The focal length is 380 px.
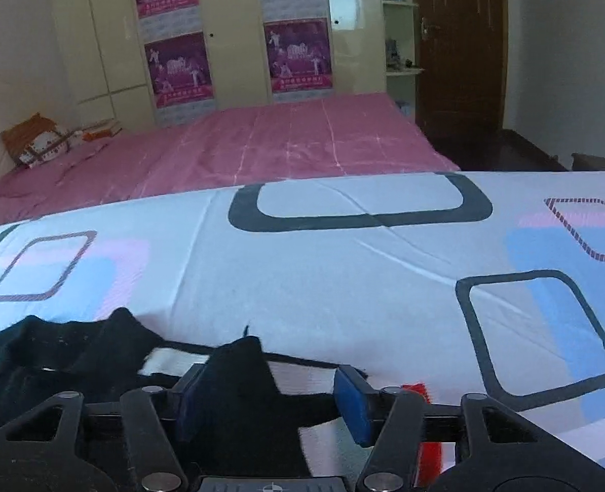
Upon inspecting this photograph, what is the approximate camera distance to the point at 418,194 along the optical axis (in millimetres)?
356

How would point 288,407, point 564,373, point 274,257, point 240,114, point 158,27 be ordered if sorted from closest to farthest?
point 288,407 → point 564,373 → point 274,257 → point 240,114 → point 158,27

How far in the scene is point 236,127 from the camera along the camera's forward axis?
144.1cm

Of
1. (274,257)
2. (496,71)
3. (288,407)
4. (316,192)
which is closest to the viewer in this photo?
(288,407)

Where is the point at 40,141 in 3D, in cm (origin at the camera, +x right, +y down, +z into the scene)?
(-128.0, -55.6, 149.6)

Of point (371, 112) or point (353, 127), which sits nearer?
point (353, 127)

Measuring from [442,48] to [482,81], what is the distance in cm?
43.6

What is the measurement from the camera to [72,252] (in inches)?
12.59

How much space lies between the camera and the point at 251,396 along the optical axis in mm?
150

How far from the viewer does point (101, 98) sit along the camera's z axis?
2074mm

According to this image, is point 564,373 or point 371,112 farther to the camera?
point 371,112

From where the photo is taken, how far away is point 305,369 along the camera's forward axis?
0.19 m

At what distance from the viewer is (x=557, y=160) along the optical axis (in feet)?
7.22

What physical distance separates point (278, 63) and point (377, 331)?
2209mm

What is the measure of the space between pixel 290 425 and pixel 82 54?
2.58 m

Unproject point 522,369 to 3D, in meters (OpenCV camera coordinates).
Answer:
(0.126, 0.066, 0.180)

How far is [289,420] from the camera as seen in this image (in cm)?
14.3

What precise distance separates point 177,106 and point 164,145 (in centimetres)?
85.0

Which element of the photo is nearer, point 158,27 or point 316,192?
point 316,192

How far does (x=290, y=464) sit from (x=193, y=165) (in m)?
1.08

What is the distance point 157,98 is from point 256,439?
2.41 metres

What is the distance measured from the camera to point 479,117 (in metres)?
2.73

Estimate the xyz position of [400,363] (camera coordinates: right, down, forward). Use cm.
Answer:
(5.4, 6.3, 19.4)
